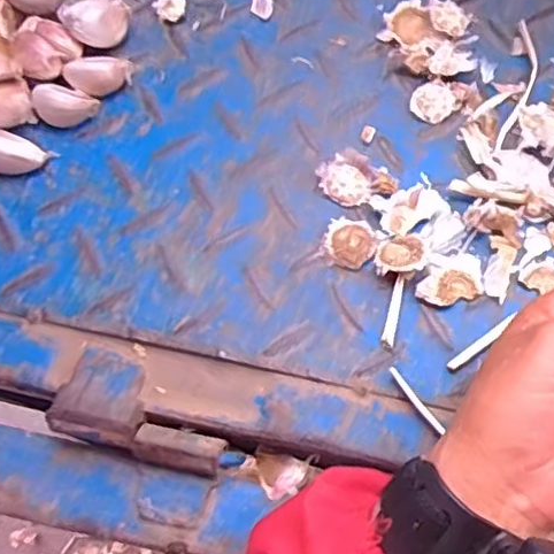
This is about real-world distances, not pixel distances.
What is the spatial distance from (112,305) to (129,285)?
0.041 ft

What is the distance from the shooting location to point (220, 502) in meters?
0.337

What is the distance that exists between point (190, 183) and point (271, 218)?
49mm

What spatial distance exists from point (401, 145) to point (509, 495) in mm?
193

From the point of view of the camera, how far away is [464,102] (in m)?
0.364

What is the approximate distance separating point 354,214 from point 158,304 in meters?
0.107

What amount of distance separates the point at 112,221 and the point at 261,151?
8.4 cm

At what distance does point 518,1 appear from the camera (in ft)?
1.278

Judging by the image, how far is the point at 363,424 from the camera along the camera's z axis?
31.9 cm

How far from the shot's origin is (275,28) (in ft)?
1.335

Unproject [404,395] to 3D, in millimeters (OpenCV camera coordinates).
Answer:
(60, 56, 318)

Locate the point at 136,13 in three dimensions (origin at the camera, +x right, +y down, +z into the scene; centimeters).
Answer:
(-7.7, -15.0, 42.0)

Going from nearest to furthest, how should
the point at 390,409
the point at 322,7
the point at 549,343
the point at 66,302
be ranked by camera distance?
the point at 549,343 < the point at 390,409 < the point at 66,302 < the point at 322,7

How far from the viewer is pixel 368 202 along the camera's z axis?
0.353 m

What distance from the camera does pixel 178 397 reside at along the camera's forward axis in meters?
0.341

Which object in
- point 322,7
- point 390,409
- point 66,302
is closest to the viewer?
point 390,409

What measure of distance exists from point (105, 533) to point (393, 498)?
14.7 cm

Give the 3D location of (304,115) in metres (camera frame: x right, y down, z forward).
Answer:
(0.016, -0.087, 0.382)

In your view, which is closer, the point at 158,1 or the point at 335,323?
the point at 335,323

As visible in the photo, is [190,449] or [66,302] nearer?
[190,449]

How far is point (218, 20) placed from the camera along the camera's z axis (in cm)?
41.7

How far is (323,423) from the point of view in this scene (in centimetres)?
32.3

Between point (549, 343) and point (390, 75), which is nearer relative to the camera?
point (549, 343)
